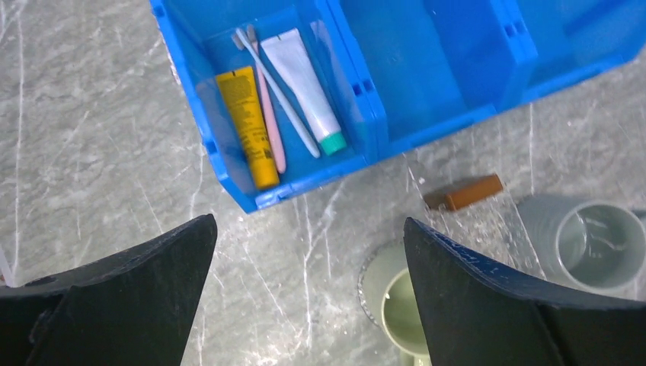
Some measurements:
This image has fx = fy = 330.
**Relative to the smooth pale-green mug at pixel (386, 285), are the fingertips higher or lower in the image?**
Higher.

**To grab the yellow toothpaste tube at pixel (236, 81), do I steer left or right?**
Left.

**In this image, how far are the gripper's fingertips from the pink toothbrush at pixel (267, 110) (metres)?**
0.277m.

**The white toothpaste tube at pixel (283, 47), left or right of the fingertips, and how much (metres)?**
Left: 0.043m.

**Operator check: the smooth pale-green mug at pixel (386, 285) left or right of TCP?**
Right.

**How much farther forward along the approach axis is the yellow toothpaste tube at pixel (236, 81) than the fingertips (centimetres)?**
26.6cm.

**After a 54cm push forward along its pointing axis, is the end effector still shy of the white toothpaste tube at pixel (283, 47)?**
Nope.

